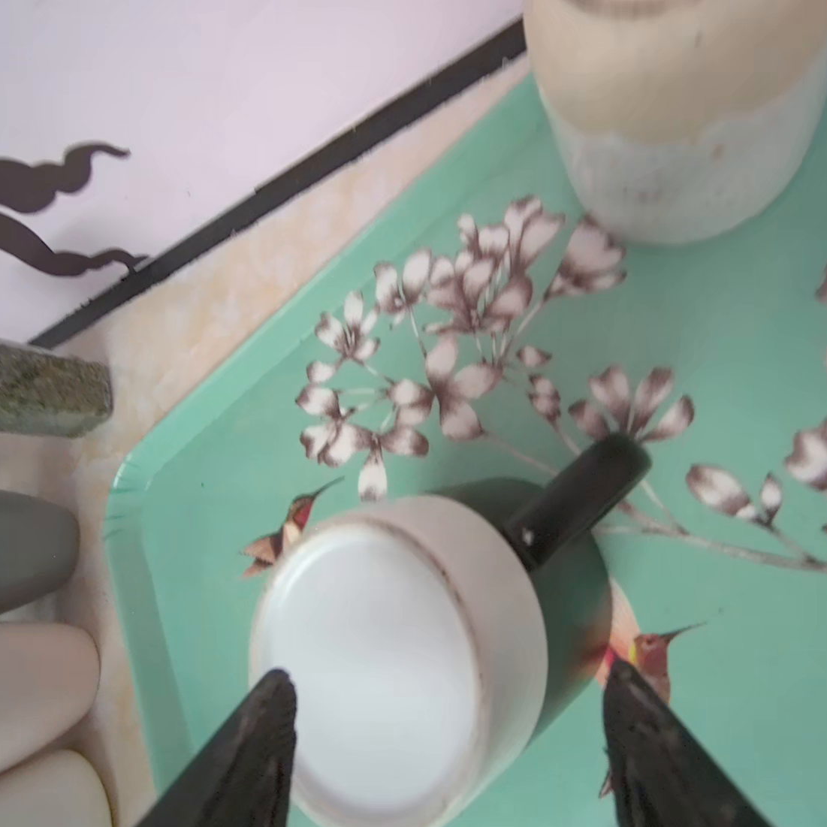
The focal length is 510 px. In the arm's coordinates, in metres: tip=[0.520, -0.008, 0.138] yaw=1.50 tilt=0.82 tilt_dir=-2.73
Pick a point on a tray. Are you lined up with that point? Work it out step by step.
Tray: pixel (719, 327)
Spot straight below the gripper: (468, 674)
Error right in the image ≈ 0.062 m
Error up in the image ≈ 0.096 m
Image right, in the arm's axes = (cos(yaw), sin(yaw)) = (cos(1.50), sin(1.50)) = (0.071, 0.997)
Image up, in the arm's axes = (-sin(yaw), cos(yaw)) = (-0.997, 0.071)
Move = error right × image right + error up × image up = 0.062 × (0.071, 0.997) + 0.096 × (-0.997, 0.071) = (-0.091, 0.069) m
Goal = tip + move = (0.520, -0.008) + (-0.091, 0.069) = (0.429, 0.061) m
Length of the move = √((-0.091)² + 0.069²) = 0.114 m
Lined up (within 0.02 m)? 0.114 ≥ 0.02, so no
